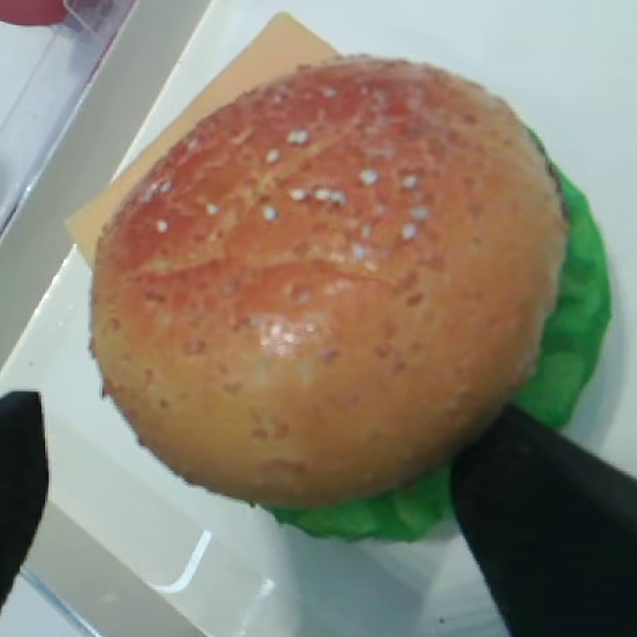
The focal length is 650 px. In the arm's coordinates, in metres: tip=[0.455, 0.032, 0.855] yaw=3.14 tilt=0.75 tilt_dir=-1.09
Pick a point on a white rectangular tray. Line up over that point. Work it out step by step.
White rectangular tray: pixel (579, 69)
Going straight down, the gripper lands at: (248, 430)
Error right in the image ~ 0.073 m
Error up in the image ~ 0.107 m
Image right, in the arm's axes = (cos(yaw), sin(yaw)) = (cos(3.14), sin(3.14)) = (-1.000, 0.002)
Image up, in the arm's axes = (-sin(yaw), cos(yaw)) = (-0.002, -1.000)
Move = error right * image right + error up * image up = 0.073 * (-1.000, 0.002) + 0.107 * (-0.002, -1.000) = (-0.073, -0.107) m
Goal = tip + move = (0.455, 0.032) + (-0.073, -0.107) = (0.382, -0.075) m
Length of the move = sqrt((-0.073)**2 + (-0.107)**2) = 0.130 m
Lined up to begin with (within 0.02 m)? 0.130 >= 0.02, so no
